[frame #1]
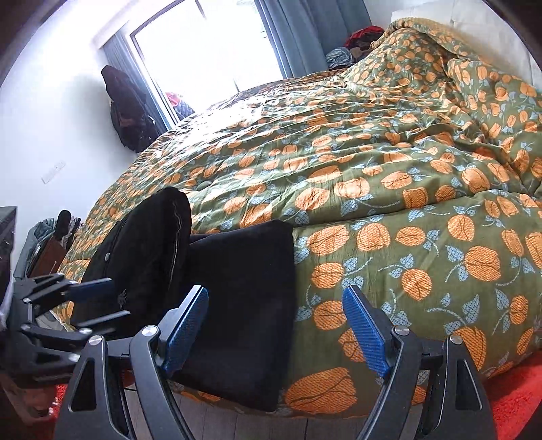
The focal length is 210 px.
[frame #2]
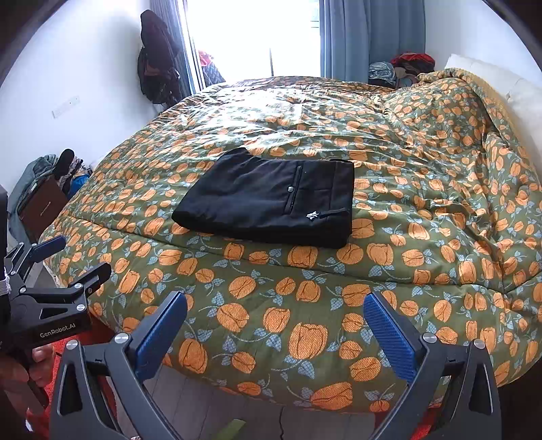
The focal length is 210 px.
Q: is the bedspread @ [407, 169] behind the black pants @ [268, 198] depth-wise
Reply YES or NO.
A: YES.
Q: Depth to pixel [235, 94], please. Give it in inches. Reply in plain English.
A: The camera is separated from pixel [235, 94] by 43.8 inches.
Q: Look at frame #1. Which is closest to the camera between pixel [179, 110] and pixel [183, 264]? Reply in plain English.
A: The nearer to the camera, of pixel [179, 110] and pixel [183, 264], is pixel [183, 264].
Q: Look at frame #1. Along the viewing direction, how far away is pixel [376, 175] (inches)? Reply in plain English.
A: The camera is separated from pixel [376, 175] by 9.7 inches.
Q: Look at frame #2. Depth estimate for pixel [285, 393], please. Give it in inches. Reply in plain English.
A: The photo places pixel [285, 393] at a depth of 7.8 inches.
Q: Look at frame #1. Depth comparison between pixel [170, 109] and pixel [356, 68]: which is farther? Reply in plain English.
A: Of pixel [170, 109] and pixel [356, 68], the more distant from the viewpoint is pixel [170, 109].
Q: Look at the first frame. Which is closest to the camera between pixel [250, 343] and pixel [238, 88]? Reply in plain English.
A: Looking at pixel [250, 343] and pixel [238, 88], what sits nearer the lens is pixel [250, 343].
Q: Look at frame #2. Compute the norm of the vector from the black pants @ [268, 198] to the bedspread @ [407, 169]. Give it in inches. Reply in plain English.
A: The distance from the black pants @ [268, 198] to the bedspread @ [407, 169] is 15.6 inches.
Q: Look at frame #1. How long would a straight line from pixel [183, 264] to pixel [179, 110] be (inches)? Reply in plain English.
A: The direct distance between pixel [183, 264] and pixel [179, 110] works out to 136.3 inches.
